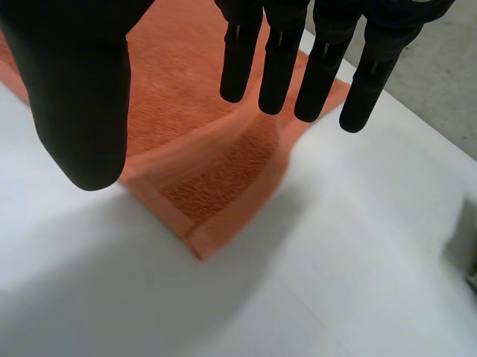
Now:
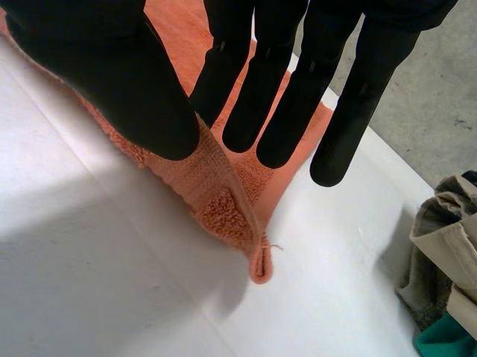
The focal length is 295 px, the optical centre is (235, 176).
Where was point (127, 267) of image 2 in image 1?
[234, 258]
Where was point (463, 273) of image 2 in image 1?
out of view
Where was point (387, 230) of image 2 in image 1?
[450, 221]
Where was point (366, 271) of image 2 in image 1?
[433, 260]
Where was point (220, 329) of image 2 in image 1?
[313, 308]
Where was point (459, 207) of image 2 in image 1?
out of view
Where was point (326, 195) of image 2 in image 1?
[385, 190]
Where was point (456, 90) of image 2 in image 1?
out of view
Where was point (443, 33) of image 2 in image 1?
out of view
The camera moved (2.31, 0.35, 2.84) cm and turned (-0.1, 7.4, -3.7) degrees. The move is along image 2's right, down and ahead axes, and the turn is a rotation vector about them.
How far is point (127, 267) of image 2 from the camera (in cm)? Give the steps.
Match in image 1: (234, 258)
Lens distortion: small
Without the rotation = (234, 258) rotated by (0.1, -7.4, 3.7) degrees = (190, 257)
Disparity in x = 190 - 127 = 63 px
Pixels from centre = 190 - 235 = -45 px
Depth = (focal length × move right - pixels from centre × move ahead) / disparity = (295 × 2.31 - (-45) × 2.84) / 63 = (681.45 - (-127.8)) / 63 = 809.25 / 63 = 12.8 cm
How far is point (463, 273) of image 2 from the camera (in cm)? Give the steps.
Match in image 1: out of view, so can't triangulate
Depth by eye ≈ 16.9 cm
